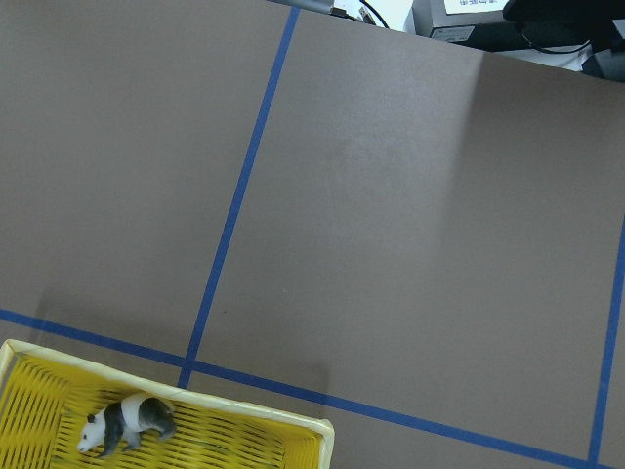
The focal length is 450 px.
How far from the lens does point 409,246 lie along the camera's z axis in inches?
18.29

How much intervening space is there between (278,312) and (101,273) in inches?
7.30

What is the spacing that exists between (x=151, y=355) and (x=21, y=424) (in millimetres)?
117

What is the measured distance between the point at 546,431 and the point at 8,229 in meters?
0.578

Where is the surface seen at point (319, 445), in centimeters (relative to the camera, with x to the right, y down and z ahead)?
(0.6, 17.1, 36.4)

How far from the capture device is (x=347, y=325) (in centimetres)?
45.1

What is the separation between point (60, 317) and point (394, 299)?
336 mm

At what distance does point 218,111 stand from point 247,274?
17.9 cm

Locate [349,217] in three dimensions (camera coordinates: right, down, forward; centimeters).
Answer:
(3.8, -1.6, 46.9)

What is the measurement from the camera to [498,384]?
44.4cm

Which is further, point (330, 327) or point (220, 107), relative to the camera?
point (220, 107)

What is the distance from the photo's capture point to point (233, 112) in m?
0.487

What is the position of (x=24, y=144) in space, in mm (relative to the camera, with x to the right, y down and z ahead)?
(-307, -95, 479)

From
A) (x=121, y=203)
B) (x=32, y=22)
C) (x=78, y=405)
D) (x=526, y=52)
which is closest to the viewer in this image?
(x=78, y=405)

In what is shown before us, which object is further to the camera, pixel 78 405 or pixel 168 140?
pixel 168 140

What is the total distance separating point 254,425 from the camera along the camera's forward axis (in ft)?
1.373

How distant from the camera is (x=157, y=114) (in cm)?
48.6

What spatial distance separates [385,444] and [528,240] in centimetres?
25.1

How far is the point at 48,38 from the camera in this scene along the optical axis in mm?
499

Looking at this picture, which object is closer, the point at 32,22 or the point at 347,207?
the point at 347,207

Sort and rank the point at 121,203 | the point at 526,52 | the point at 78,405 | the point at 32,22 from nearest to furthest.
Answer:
1. the point at 78,405
2. the point at 121,203
3. the point at 32,22
4. the point at 526,52

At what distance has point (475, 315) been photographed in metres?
0.454

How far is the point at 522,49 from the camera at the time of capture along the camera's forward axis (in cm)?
55.4
